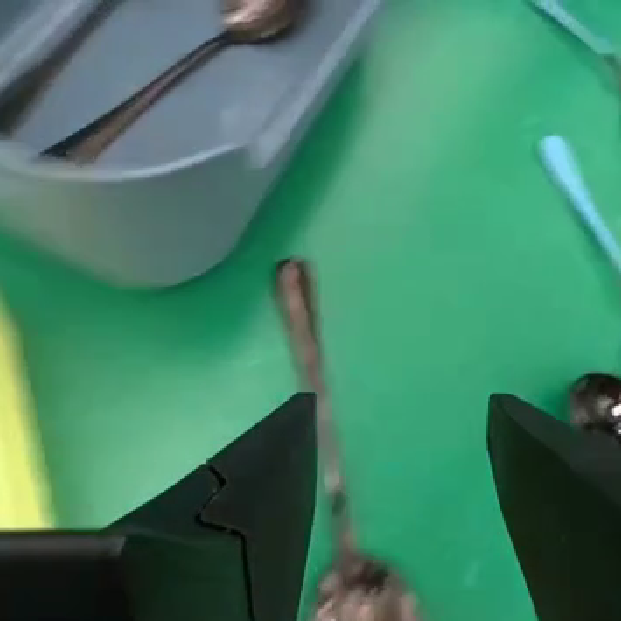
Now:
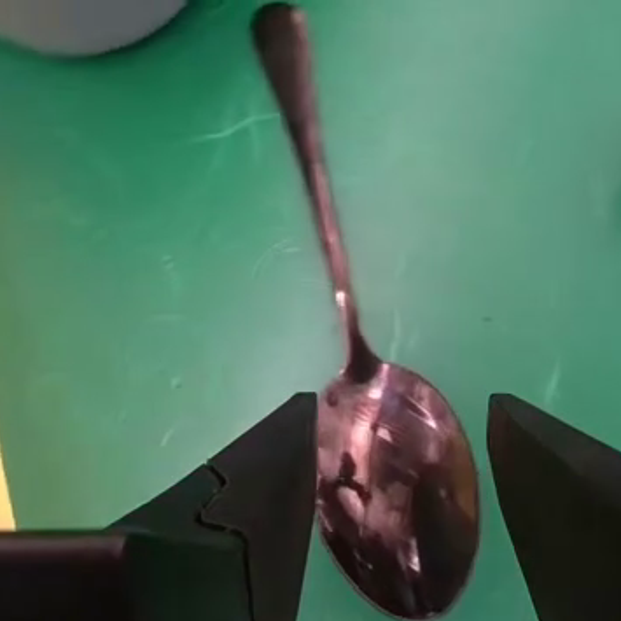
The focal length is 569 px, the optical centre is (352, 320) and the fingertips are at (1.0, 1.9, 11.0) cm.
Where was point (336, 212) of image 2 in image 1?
[336, 436]
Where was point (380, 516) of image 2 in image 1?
out of view
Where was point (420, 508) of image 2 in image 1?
out of view
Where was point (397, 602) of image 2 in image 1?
out of view
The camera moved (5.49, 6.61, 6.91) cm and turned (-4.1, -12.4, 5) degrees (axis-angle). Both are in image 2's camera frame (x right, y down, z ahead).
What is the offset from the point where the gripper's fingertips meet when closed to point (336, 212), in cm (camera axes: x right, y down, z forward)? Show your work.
In image 1: (336, 436)
Lens distortion: small
Corrected for the turn = (336, 436) rotated by (4.1, 12.4, -5) degrees = (468, 391)
Parallax in y = 391 - 212 = 179 px
Pixels from centre = 391 - 320 = 71 px
Depth = (focal length * move down - pixels from centre * move ahead) / parallax = (569 * 6.61 - 71 * 6.91) / 179 = (3761.09 - 490.61) / 179 = 3270.48 / 179 = 18.3 cm
Right of the camera = (x - centre x) * depth / focal length = (336 - 352) * 18.3 / 569 = -0.5 cm
Down from the camera = (y - centre y) * depth / focal length = (212 - 320) * 18.3 / 569 = -3.5 cm
Offset = (right, down, depth) - fingertips = (-0.5, -3.5, 18.3) - (1.0, 1.9, 11.0) = (-1.5, -5.4, 7.3) cm
Would closing now pinch that exact spot? no
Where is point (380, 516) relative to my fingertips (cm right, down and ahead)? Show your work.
In image 1: out of view, so can't triangulate
Depth by eye: about 13.9 cm
Right of the camera = (x - centre x) * depth / focal length = (380 - 352) * 13.9 / 569 = 0.7 cm
Down from the camera = (y - centre y) * depth / focal length = (516 - 320) * 13.9 / 569 = 4.8 cm
Offset = (right, down, depth) - fingertips = (0.7, 4.8, 13.9) - (1.0, 1.9, 11.0) = (-0.3, 2.9, 2.9) cm
Would closing now pinch that exact spot? no
